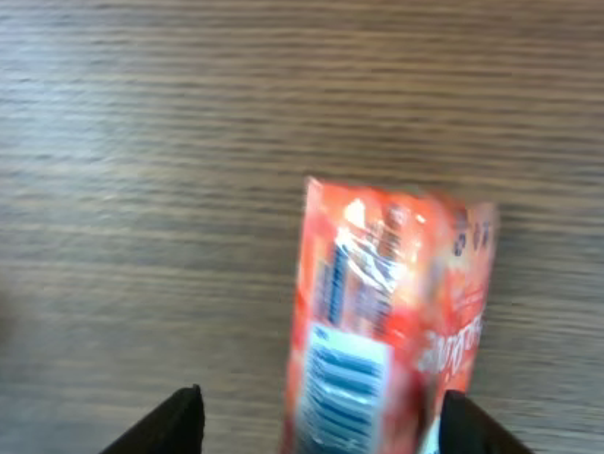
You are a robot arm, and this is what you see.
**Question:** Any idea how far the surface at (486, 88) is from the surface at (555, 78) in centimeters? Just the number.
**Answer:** 1.8

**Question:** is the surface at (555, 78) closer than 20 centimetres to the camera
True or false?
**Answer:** True

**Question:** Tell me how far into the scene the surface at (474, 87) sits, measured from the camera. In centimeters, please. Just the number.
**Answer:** 12.7

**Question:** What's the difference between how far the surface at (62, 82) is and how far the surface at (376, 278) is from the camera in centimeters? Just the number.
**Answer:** 5.9

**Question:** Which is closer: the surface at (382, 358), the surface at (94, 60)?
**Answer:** surface at (382, 358)

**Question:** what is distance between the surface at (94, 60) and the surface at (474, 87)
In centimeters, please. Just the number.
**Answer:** 10.6

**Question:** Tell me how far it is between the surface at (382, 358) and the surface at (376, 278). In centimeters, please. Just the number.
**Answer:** 1.4

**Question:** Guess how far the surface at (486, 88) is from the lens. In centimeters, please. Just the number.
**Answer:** 12.7

